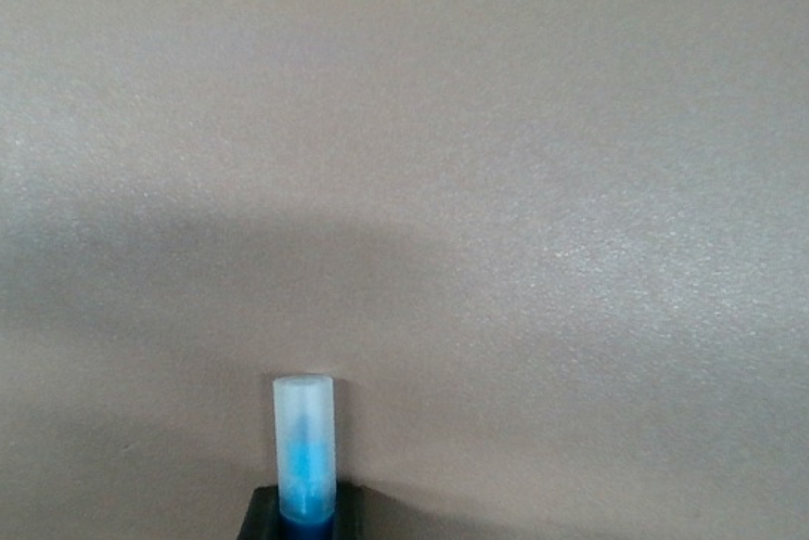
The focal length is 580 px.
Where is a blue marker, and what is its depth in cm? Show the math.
Location: (304, 396)
Edge pixels: (282, 521), (333, 519)
Apparent span = sqrt((333 - 282)**2 + (521 - 519)**2) = 51 px
Physical span ~ 1.3 cm
Distance = focal length * physical span / apparent span = 580 * 1.3 / 51 = 14.8 cm
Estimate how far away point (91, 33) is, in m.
0.150
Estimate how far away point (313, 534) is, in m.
0.142
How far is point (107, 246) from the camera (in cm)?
15.4
